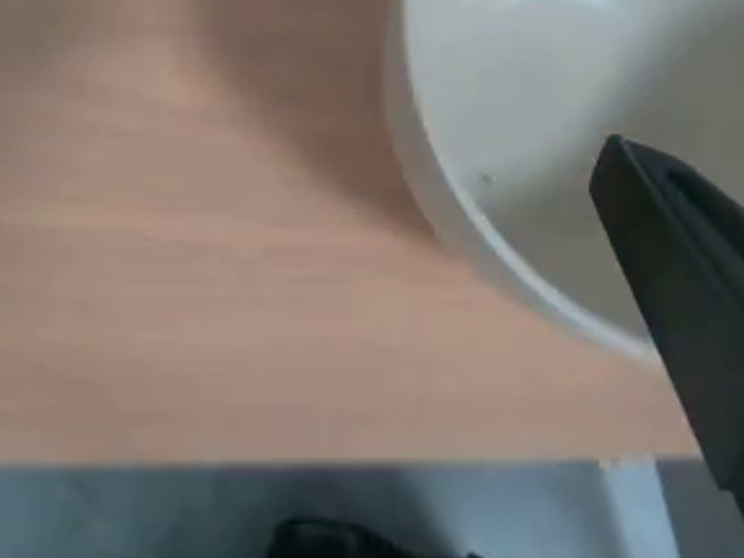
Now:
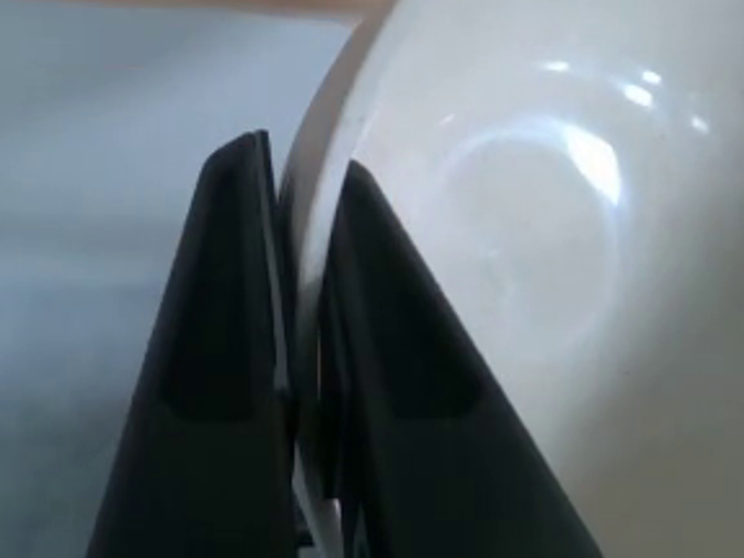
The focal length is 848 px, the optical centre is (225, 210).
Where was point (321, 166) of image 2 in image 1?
moved
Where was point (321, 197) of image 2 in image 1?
moved
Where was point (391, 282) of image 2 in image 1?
on the gripper
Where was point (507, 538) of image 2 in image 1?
on the gripper
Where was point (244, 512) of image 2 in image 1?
on the gripper
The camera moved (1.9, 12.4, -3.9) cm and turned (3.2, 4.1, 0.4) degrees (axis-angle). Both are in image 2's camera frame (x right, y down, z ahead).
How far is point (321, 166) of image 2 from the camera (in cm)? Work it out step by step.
Match in image 1: it moved, so can't triangulate
Estimated depth ≈ 9.2 cm
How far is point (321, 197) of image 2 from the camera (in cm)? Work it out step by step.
Match in image 1: it moved, so can't triangulate
Estimated depth ≈ 9.1 cm
